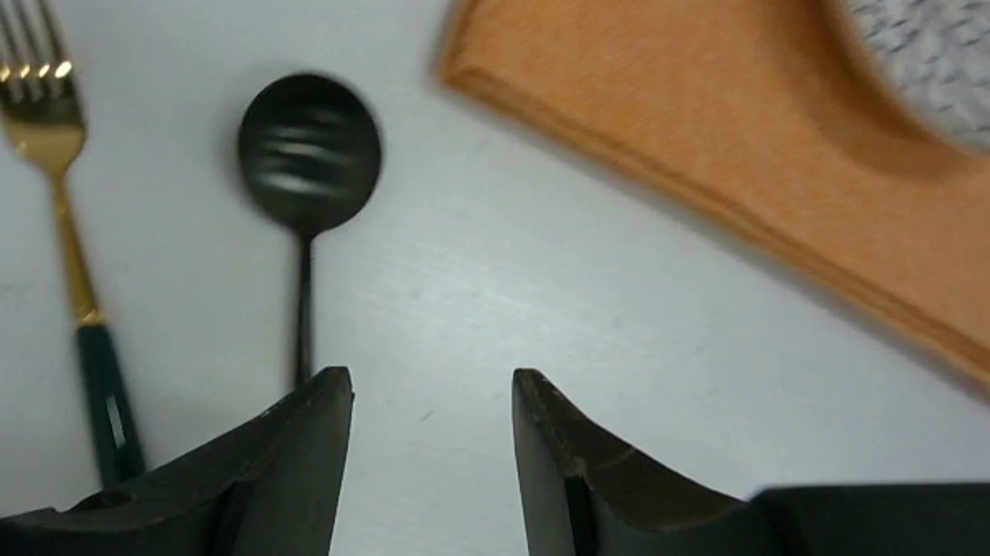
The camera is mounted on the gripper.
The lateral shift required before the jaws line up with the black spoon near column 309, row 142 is 4.6cm left.
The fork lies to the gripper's left.
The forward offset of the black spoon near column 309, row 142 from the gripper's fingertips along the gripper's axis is 9.5cm.
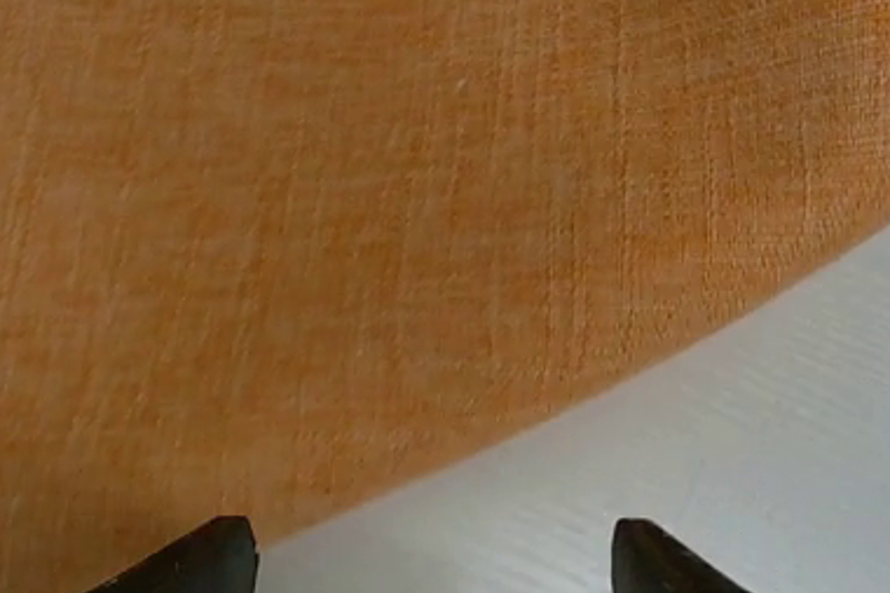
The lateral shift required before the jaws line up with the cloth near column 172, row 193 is 7.0cm left.
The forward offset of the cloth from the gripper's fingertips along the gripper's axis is 10.8cm.
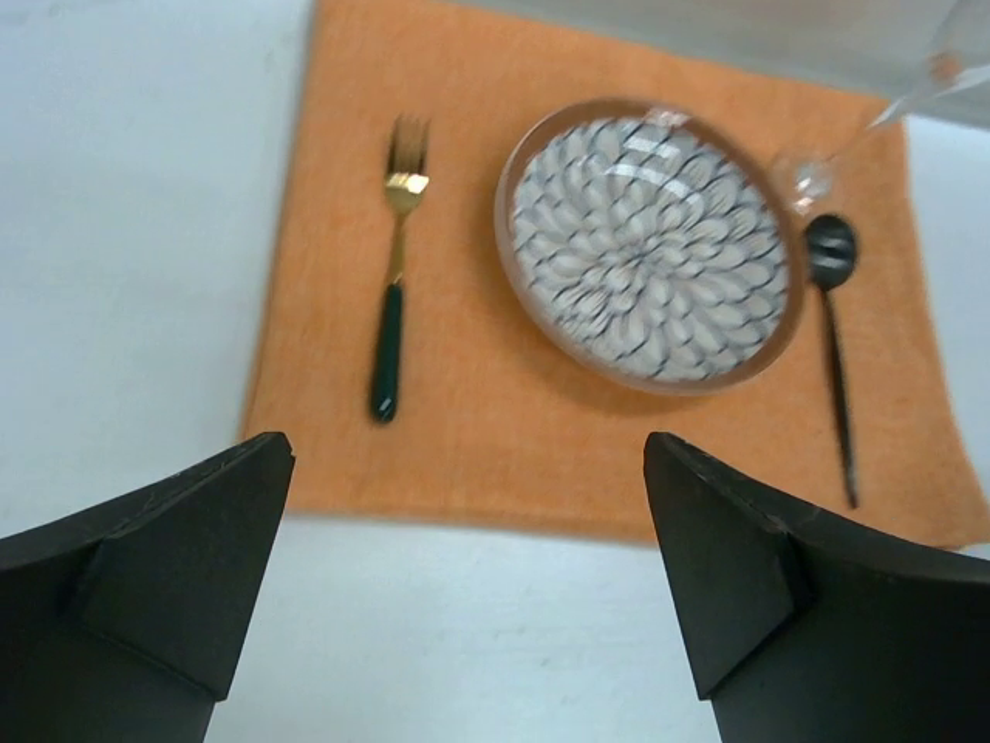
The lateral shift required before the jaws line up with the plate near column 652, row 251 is 10.8cm right.
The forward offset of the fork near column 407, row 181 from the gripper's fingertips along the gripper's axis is 24.5cm.
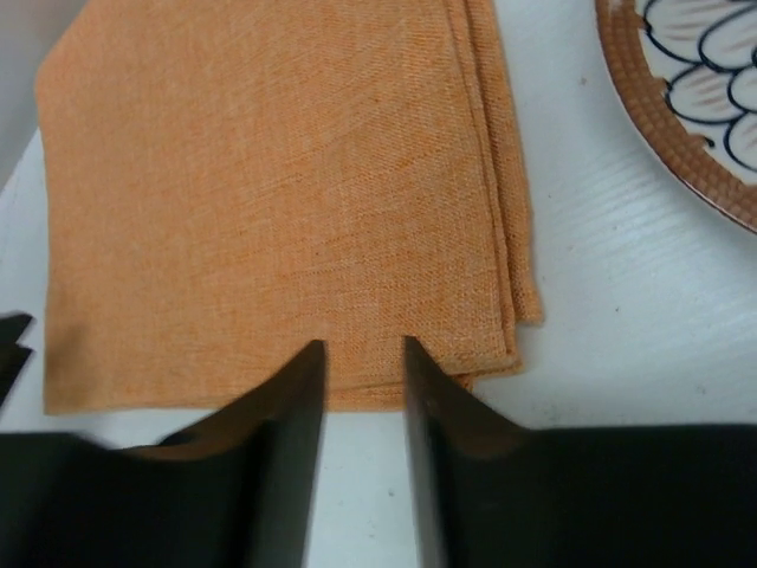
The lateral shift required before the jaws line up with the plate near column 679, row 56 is 9.7cm right.
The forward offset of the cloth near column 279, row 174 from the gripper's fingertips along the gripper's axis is 14.0cm.
